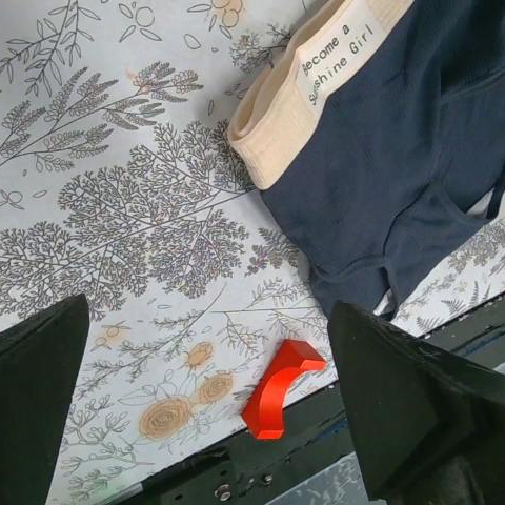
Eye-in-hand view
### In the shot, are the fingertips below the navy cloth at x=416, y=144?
Yes.

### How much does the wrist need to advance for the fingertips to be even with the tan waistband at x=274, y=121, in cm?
10.5 centimetres.

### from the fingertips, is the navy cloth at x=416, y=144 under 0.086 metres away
no

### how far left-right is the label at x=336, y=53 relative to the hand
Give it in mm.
63 millimetres to the right.

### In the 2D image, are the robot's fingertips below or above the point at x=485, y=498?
The robot's fingertips appear above the point at x=485, y=498 in the 2D image.

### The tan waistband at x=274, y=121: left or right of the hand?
Going by the photo, right.

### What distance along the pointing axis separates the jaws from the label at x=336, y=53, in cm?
Still 14.6 centimetres.

